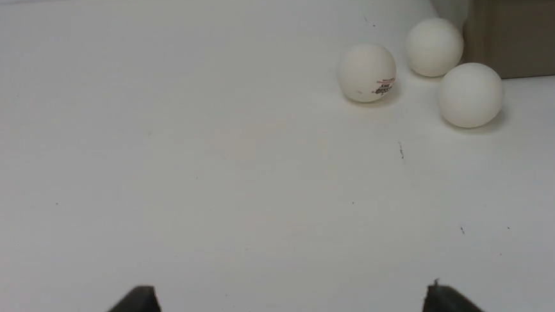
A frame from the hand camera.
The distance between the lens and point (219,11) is 21 inches.
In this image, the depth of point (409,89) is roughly 16 inches.
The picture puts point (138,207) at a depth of 13 inches.
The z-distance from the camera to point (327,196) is 13 inches.
